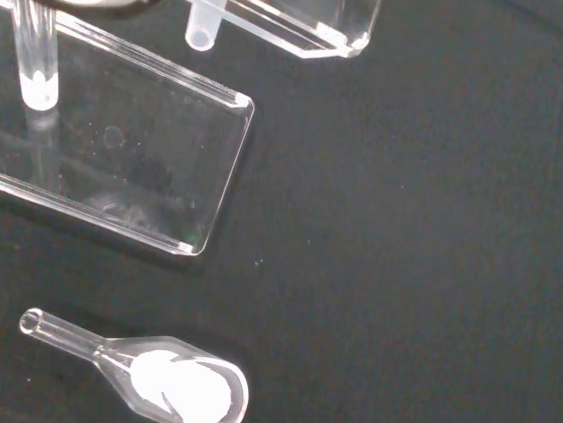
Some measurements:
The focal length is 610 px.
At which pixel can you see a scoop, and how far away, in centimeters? (177, 383), 28.2 cm
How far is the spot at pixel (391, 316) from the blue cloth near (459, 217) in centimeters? no blue cloth in this image
